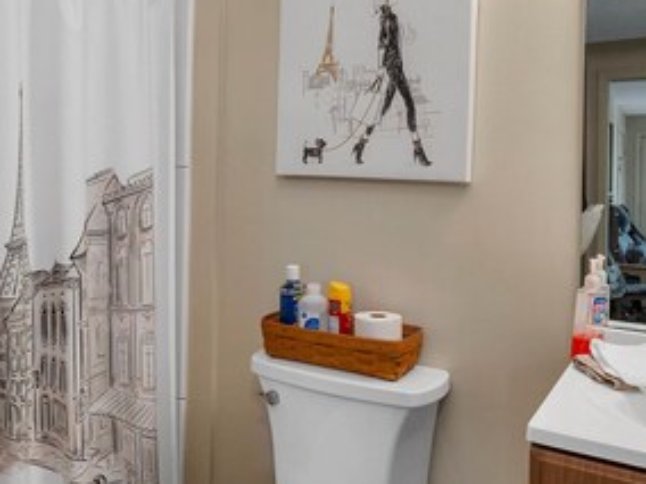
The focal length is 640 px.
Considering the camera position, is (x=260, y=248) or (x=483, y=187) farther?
(x=260, y=248)

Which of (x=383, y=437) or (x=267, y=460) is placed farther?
(x=267, y=460)

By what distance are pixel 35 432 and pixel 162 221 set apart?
24.9 inches

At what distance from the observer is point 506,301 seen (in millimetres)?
1481

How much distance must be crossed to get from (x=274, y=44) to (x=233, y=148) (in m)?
0.32

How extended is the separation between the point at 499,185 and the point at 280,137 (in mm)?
603

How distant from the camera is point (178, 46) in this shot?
1892mm

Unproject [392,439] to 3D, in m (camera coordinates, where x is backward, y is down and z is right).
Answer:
(-1.47, 0.44, 0.15)

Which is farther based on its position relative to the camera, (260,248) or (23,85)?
(260,248)

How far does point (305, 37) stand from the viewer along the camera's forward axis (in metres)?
1.67

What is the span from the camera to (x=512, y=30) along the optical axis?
1.43m

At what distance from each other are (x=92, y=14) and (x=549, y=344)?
53.8 inches

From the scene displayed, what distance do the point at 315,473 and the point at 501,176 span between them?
2.68ft

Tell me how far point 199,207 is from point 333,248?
0.48m

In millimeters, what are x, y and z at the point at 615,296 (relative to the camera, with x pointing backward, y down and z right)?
(-1378, 110, 613)

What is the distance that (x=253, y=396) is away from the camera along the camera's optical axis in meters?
1.89

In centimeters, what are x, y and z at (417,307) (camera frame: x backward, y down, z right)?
(-159, 16, 23)

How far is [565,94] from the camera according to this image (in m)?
1.39

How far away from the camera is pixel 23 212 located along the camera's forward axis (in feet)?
4.84

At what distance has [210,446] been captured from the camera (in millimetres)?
1993

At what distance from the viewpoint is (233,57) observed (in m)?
1.85
